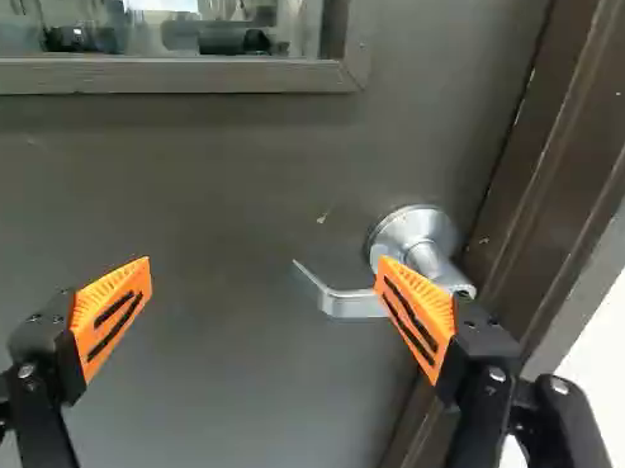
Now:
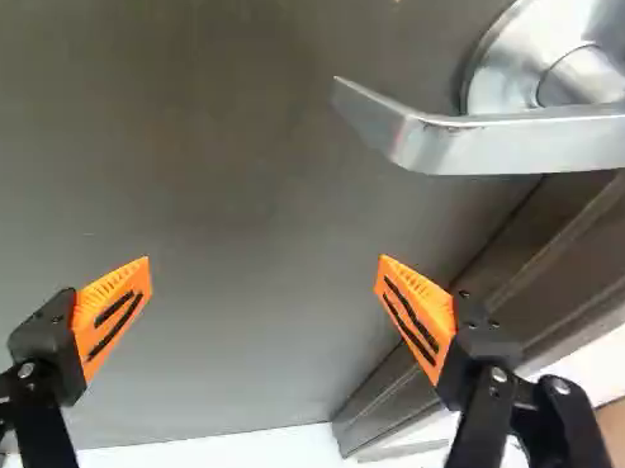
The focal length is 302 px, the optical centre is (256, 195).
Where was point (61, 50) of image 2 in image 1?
[154, 240]
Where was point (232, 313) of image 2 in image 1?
[233, 411]
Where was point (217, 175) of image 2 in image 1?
[229, 302]
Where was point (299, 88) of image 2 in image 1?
[277, 255]
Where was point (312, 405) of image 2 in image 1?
out of view
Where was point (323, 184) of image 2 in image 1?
[297, 307]
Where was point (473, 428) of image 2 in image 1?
on the gripper
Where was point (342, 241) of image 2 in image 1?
[315, 347]
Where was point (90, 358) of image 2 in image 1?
on the gripper
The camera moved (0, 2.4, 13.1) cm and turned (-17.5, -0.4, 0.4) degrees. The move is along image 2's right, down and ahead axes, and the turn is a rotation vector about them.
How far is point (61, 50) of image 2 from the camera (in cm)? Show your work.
Same point in image 1: (154, 240)
Lens distortion: small
Corrected for the turn = (154, 240) rotated by (17.5, 0.4, -0.4) degrees = (156, 148)
Disparity in y = 148 − 50 = 98 px
Pixels from centre = 148 − 195 = -47 px
Depth = (focal length × move down − pixels from centre × move ahead) ÷ disparity = (302 × 2.4 − (-47) × 13.1) ÷ 98 = (724.8 − (-615.7)) ÷ 98 = 1340.5 ÷ 98 = 13.7 cm
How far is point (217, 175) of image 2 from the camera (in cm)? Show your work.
Same point in image 1: (229, 302)
Lens distortion: small
Corrected for the turn = (229, 302) rotated by (17.5, 0.4, -0.4) degrees = (233, 206)
Disparity in y = 206 − 175 = 31 px
Pixels from centre = 206 − 195 = 11 px
Depth = (focal length × move down − pixels from centre × move ahead) ÷ disparity = (302 × 2.4 − 11 × 13.1) ÷ 31 = (724.8 − 144.1) ÷ 31 = 580.7 ÷ 31 = 18.7 cm
